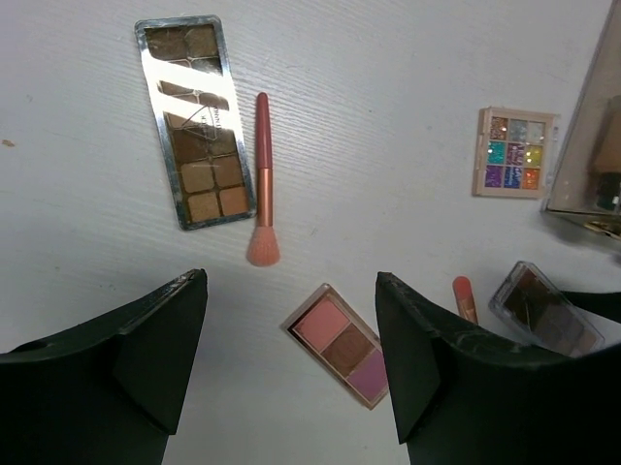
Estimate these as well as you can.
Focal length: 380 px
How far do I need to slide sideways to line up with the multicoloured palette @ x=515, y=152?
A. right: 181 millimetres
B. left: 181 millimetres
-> A
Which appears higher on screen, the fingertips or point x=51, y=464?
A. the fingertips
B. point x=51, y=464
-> A
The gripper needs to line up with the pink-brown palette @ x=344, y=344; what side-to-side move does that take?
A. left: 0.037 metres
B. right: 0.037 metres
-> B
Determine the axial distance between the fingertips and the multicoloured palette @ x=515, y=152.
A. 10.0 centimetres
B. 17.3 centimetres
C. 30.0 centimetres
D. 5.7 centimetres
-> B
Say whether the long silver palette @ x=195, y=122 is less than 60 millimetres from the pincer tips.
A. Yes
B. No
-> B
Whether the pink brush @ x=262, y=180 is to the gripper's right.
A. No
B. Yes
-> A
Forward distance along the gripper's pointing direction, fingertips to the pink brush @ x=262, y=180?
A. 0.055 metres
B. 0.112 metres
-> B
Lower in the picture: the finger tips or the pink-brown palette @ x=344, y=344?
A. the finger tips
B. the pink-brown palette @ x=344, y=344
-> B
